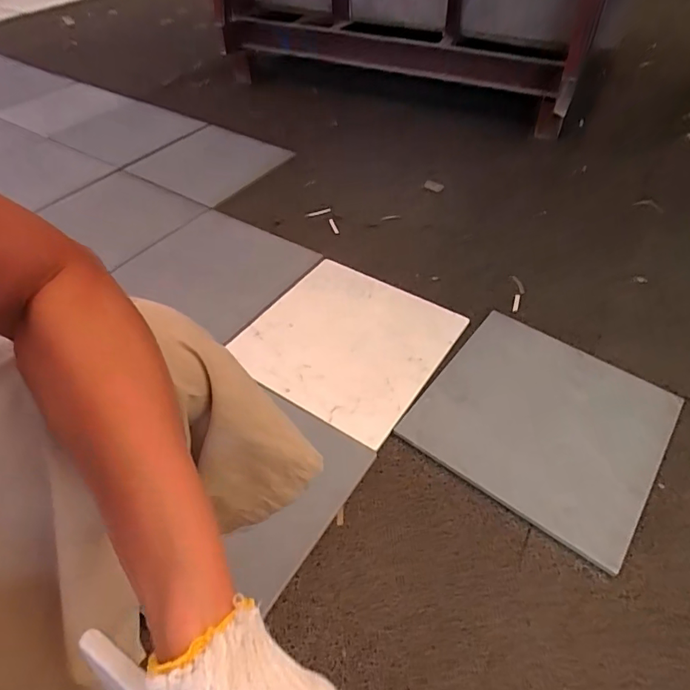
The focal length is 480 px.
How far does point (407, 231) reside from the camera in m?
1.057

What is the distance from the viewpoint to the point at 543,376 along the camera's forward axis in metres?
0.719

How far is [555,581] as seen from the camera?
0.545 metres

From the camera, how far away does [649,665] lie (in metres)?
0.490

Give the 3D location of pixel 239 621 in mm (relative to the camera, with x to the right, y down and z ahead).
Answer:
(-40, 104, 179)

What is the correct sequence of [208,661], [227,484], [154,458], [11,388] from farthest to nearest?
[227,484]
[11,388]
[154,458]
[208,661]

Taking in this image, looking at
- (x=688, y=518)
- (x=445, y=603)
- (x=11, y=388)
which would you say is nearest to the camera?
(x=11, y=388)

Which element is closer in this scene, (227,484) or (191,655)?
(191,655)

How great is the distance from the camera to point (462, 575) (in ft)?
1.792

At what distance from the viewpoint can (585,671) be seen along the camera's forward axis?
484mm

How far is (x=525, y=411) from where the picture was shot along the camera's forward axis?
26.85 inches

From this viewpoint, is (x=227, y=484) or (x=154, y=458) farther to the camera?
(x=227, y=484)

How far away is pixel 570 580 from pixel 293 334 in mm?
516

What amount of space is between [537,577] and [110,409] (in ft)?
1.706

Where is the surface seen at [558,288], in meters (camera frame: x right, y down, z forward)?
(0.407, -0.107, 0.909)

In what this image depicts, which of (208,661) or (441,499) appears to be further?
(441,499)

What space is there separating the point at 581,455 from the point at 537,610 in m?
0.217

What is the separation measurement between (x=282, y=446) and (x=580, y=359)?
55.9 cm

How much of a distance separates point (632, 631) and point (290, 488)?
417mm

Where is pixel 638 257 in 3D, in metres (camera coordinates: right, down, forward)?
(0.588, -0.176, 0.956)

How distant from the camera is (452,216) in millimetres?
1057

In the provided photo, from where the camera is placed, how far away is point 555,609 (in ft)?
1.718

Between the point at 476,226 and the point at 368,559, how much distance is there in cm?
74.9
